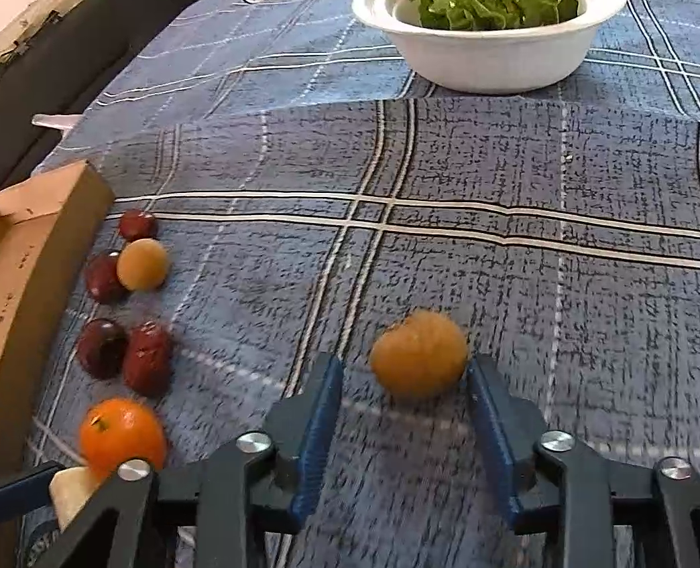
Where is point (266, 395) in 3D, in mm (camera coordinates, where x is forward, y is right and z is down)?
(143, -30, 40)

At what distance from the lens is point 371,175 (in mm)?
183

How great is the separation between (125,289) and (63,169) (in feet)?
0.49

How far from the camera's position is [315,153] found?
0.20m

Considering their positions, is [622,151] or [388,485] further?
[622,151]

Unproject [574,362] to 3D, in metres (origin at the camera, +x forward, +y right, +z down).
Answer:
(0.114, 0.069, 0.026)

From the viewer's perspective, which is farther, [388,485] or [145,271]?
[145,271]

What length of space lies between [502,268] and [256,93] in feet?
0.70

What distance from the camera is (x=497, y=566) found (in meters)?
0.09

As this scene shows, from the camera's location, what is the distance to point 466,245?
0.15m

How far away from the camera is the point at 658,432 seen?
93 millimetres

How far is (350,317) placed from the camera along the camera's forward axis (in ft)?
0.48

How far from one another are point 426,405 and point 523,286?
0.172 ft

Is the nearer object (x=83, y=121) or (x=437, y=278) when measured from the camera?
(x=437, y=278)

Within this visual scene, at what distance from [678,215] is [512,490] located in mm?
132

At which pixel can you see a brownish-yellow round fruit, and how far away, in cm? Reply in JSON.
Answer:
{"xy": [422, 356], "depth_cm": 11.4}

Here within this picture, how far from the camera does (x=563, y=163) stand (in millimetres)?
152

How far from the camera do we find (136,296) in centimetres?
19.2
